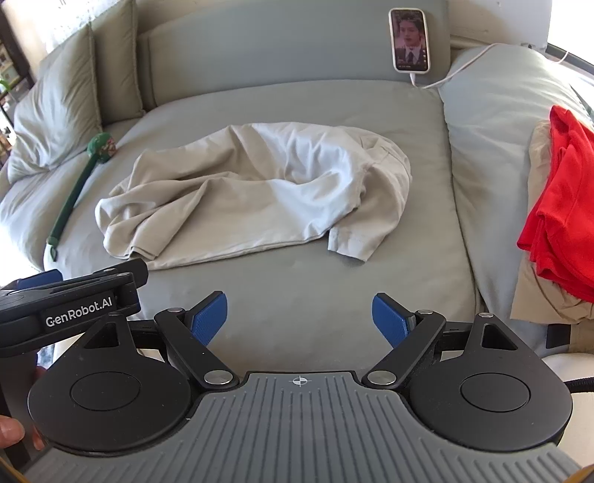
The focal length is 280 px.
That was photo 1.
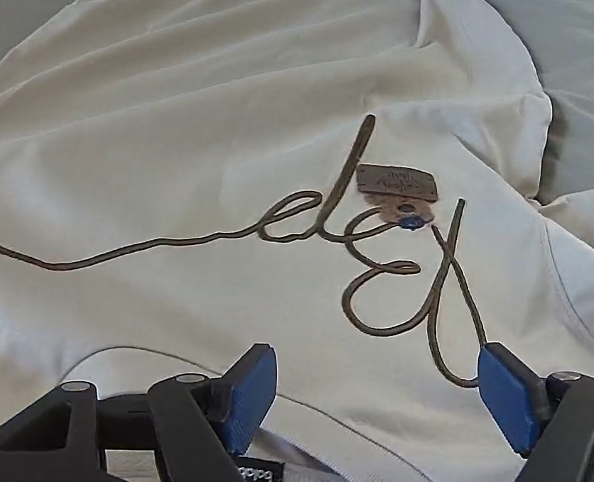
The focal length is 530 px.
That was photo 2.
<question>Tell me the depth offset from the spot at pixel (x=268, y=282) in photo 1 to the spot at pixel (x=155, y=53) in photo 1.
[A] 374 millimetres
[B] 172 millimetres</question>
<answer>A</answer>
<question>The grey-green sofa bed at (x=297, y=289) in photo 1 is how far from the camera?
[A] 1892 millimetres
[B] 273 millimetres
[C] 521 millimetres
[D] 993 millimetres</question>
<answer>B</answer>
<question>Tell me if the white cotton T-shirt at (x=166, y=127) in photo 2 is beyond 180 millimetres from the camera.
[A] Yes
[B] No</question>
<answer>A</answer>
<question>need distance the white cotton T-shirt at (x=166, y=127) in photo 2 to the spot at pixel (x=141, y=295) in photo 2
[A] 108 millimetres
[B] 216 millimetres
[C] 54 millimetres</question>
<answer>A</answer>
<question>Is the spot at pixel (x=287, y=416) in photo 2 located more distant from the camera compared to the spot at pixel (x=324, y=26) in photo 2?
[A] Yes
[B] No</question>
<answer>B</answer>
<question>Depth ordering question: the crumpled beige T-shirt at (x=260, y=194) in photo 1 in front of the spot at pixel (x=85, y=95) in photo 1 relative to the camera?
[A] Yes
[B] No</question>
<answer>A</answer>
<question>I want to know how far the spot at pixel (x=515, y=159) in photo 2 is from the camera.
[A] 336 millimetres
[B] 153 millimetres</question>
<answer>A</answer>
